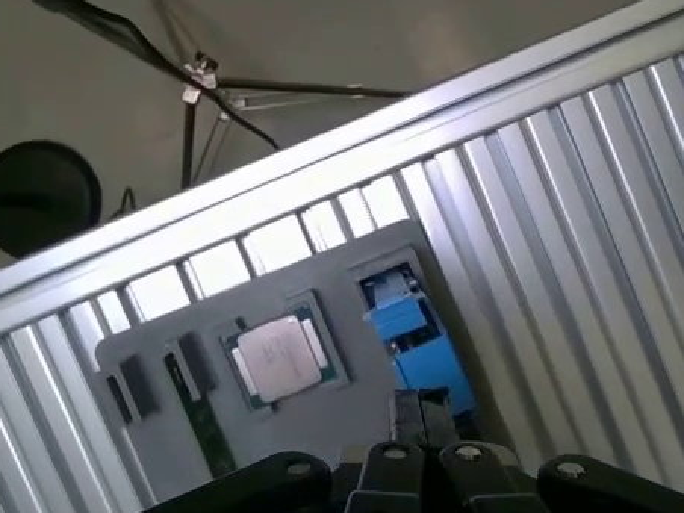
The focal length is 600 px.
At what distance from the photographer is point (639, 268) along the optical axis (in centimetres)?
35.1

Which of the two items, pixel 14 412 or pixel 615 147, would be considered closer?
pixel 615 147

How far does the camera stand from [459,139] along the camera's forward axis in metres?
0.353

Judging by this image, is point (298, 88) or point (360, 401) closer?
point (360, 401)

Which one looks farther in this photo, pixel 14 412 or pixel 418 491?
pixel 14 412

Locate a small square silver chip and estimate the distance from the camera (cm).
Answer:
(282, 356), 34.4 cm

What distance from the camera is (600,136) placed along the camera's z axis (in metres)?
0.351

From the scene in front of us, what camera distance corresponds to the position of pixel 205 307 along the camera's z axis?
1.174 ft

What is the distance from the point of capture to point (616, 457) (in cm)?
35.5

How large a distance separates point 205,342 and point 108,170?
0.937m

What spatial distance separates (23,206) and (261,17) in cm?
58.4

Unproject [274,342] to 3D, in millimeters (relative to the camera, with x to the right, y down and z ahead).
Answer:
(-38, 49, 343)

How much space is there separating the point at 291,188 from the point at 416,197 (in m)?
0.075

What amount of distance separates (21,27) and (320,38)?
1.935 feet

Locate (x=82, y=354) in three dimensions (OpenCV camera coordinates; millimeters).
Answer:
(-156, 59, 370)

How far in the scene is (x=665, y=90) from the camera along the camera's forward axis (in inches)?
13.64

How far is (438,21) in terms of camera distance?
1125 mm

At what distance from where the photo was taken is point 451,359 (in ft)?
0.652
